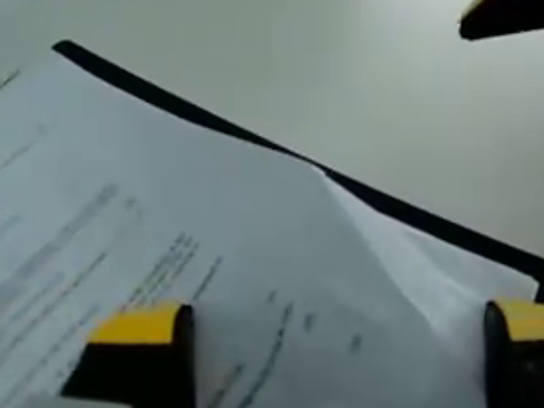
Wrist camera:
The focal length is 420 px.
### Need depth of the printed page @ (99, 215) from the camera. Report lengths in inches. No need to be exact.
Approx. 6 inches.

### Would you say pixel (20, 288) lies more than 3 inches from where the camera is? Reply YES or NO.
YES.

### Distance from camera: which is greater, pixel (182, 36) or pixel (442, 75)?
Pixel (182, 36).

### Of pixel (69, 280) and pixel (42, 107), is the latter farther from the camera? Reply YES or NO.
YES.

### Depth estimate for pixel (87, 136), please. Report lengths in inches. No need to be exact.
Approx. 7 inches.

